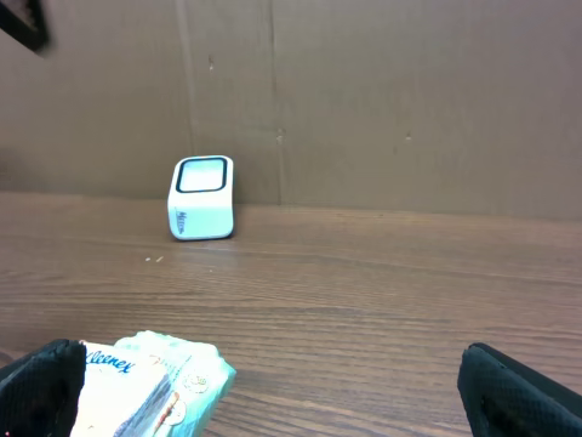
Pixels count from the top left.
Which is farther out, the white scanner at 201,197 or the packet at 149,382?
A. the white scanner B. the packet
A
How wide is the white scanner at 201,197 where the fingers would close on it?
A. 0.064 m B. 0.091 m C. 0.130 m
B
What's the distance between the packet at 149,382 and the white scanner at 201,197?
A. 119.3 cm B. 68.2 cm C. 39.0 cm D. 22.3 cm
C
